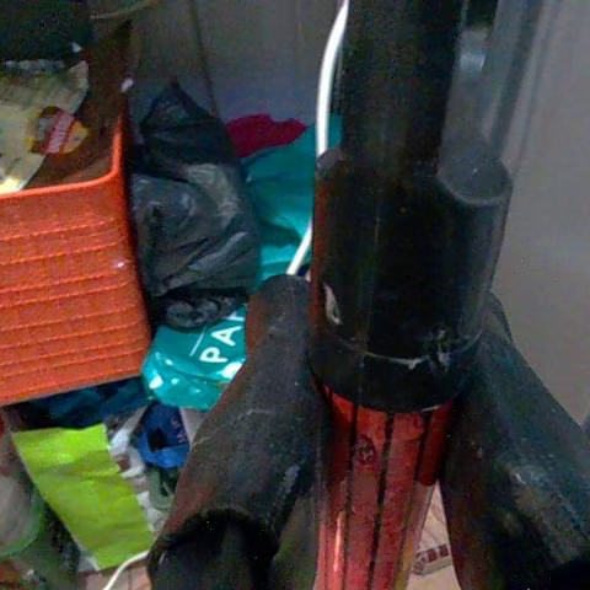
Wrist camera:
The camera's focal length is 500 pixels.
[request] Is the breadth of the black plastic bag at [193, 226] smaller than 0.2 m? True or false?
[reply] True
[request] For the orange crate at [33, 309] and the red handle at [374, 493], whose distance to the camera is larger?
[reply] The orange crate
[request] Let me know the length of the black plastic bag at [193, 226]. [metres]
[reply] Around 0.231 m
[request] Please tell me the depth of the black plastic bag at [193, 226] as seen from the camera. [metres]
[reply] Around 0.423 m
